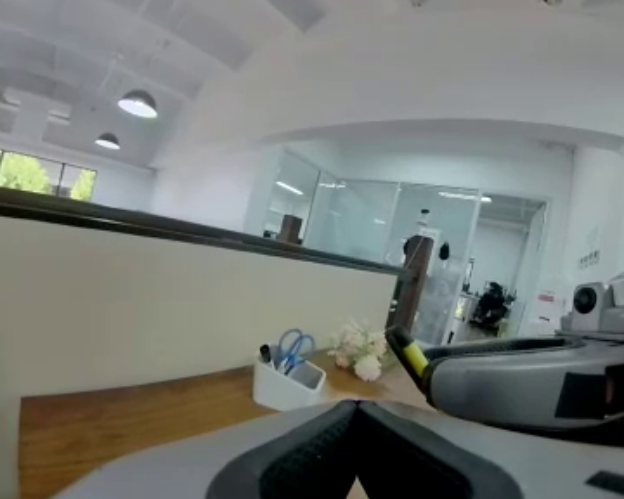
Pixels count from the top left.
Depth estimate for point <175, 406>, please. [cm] 37.0
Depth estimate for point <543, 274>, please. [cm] 224.9
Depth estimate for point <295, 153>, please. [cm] 389.2
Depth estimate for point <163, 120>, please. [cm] 500.8
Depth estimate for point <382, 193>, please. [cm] 404.4
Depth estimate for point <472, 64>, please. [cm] 159.3
